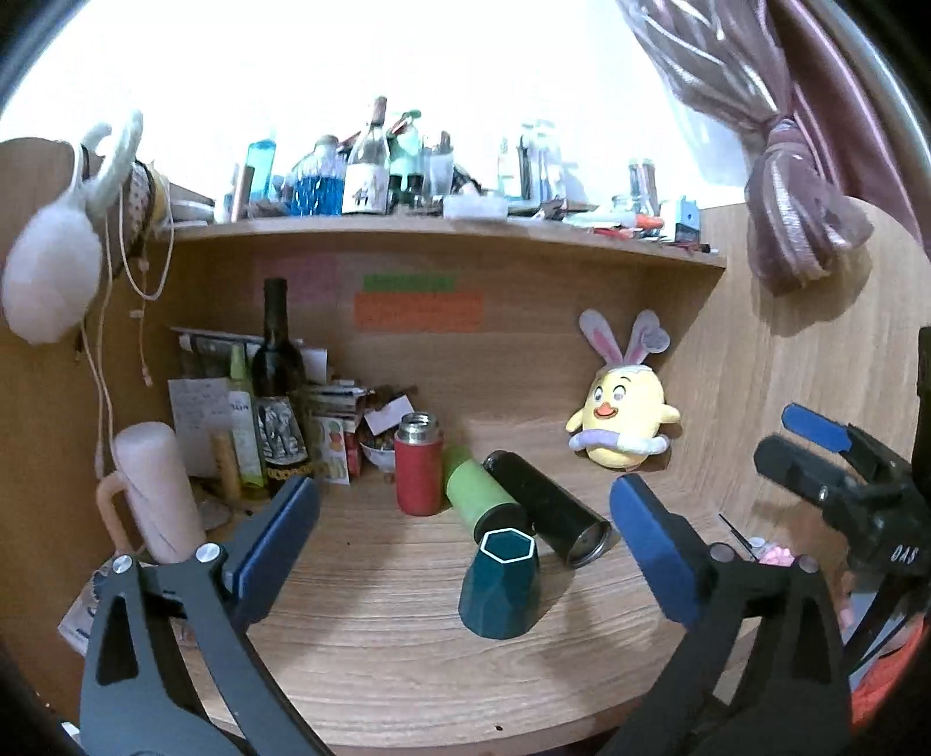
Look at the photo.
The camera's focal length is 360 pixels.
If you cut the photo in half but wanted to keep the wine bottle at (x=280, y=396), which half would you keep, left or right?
left
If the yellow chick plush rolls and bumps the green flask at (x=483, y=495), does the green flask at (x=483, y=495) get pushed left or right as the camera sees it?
left
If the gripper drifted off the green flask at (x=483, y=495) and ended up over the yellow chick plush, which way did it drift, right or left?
right
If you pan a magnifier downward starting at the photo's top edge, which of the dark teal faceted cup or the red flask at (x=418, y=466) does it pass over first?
the red flask
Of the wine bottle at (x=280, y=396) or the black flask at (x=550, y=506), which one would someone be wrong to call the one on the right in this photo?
the wine bottle
